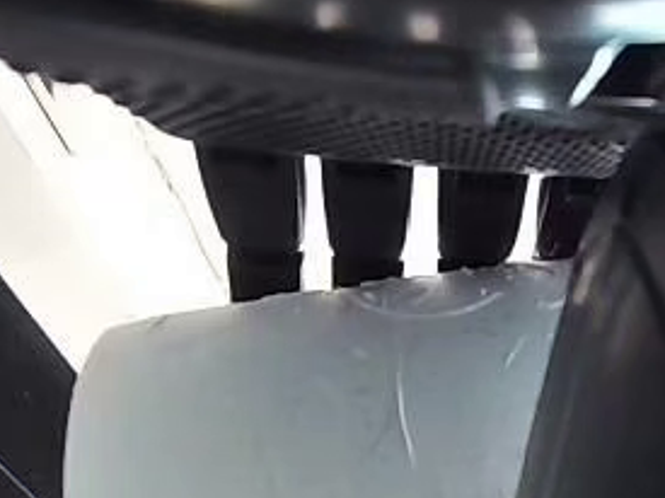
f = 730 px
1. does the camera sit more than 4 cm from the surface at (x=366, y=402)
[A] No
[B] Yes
B
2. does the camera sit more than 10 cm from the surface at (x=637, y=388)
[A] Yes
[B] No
B
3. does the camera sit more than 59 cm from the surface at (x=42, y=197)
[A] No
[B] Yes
A
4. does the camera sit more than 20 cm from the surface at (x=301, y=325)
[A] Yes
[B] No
B
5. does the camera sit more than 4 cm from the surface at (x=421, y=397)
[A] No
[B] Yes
B
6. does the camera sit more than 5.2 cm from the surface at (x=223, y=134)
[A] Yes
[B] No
A
